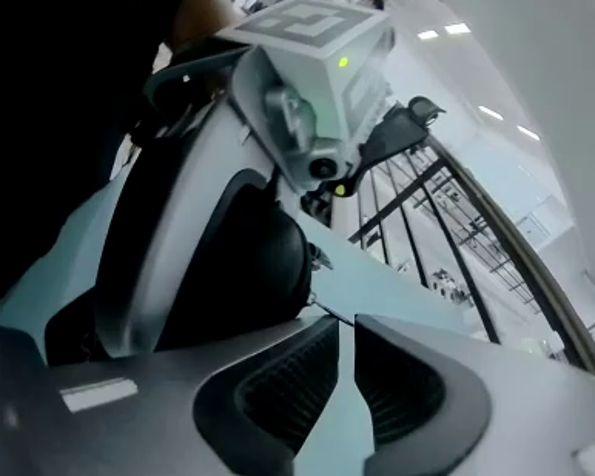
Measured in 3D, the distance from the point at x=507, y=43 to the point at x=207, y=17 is 128.6 inches.
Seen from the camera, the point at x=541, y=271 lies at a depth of 17.7 inches.
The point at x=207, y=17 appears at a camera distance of 5.0 inches.
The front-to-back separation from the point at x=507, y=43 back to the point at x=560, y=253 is 68.4 inches.
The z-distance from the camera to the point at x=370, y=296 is 16.1 inches.
